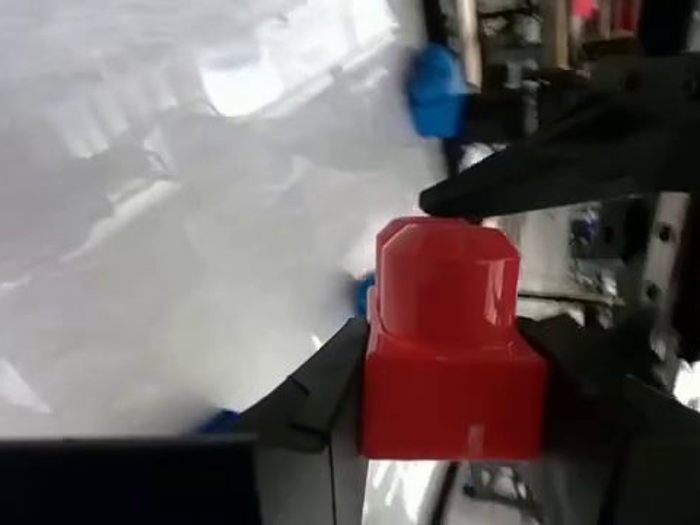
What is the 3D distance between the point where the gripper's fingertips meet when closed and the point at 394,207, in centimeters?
30.0

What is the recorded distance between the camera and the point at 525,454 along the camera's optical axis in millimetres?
79

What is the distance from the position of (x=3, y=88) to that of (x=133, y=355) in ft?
0.32

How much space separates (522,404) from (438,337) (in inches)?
0.71

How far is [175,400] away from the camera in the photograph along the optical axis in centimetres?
20.9

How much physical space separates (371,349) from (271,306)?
186mm

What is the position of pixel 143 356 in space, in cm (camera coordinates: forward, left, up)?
(19.4, 8.1, -3.7)

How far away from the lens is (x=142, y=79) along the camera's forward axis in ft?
0.61

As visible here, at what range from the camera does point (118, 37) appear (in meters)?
0.18

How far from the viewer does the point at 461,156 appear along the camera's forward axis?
50.6cm

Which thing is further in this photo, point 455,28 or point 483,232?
point 455,28

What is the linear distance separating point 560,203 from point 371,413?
74 mm

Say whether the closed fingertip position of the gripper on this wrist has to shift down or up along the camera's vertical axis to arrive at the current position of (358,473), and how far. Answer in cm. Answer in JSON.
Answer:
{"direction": "down", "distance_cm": 1.8}

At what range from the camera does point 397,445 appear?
0.08 m

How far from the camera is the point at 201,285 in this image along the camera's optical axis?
0.22 meters

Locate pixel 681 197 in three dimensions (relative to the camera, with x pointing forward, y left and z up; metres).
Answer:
(0.127, -0.094, 0.018)

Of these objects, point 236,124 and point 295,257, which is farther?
point 295,257

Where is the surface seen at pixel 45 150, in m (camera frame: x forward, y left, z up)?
(0.158, 0.097, 0.036)

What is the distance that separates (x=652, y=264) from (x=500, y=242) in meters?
0.09

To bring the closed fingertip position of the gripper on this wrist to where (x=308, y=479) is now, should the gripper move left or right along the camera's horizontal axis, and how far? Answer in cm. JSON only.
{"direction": "left", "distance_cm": 2.4}

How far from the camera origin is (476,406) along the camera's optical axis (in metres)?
0.08

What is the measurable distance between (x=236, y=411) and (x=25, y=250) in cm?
12.6

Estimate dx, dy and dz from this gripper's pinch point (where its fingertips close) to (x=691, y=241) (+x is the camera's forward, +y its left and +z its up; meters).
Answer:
(0.024, -0.082, 0.025)

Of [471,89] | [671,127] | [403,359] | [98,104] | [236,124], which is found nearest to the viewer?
[403,359]

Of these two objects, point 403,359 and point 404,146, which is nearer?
point 403,359

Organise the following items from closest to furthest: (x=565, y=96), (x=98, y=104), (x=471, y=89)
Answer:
(x=98, y=104) → (x=565, y=96) → (x=471, y=89)

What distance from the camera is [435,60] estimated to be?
16.20 inches
